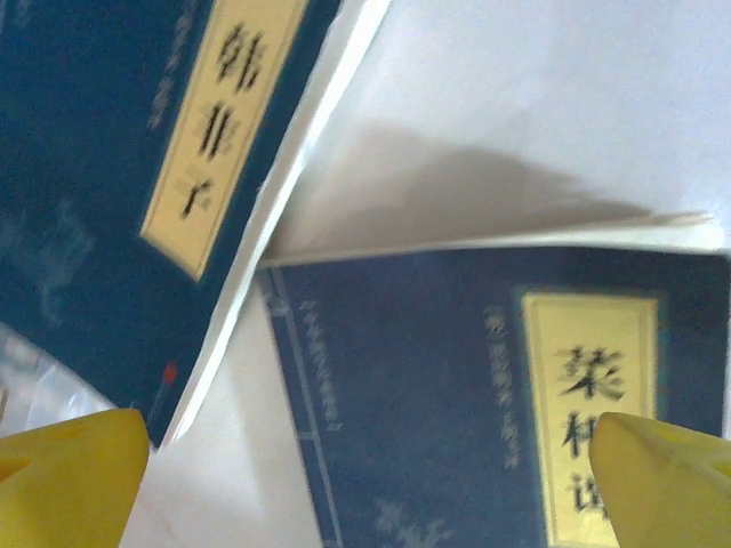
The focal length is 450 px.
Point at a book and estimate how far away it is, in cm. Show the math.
Position in the image: (452, 376)
Edge pixels: (288, 396), (723, 396)
Size in the image = 723 - 288 = 435 px
Actual size ≈ 12.9 cm
Distance from the camera = focal length * actual size / size in the image = 450 * 12.9 / 435 = 13.3 cm
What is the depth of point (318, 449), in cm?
16.7
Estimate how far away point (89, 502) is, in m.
0.077
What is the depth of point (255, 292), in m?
0.163
